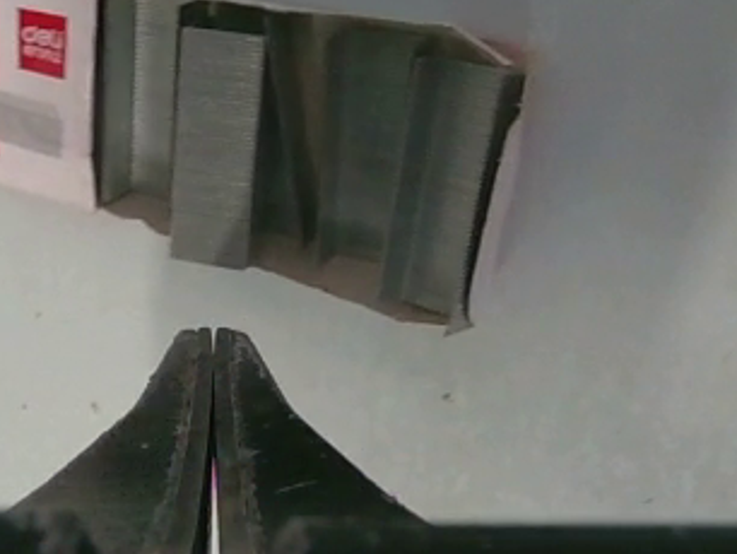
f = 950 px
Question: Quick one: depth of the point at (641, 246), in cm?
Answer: 13.0cm.

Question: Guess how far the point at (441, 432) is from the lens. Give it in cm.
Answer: It's about 15.5cm away.

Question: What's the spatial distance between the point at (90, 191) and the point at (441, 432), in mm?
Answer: About 69mm.

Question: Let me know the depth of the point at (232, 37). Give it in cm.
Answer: 13.3cm, roughly.

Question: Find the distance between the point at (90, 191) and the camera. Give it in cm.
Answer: Roughly 14.9cm from the viewpoint.

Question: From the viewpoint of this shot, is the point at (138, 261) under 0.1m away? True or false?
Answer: False.

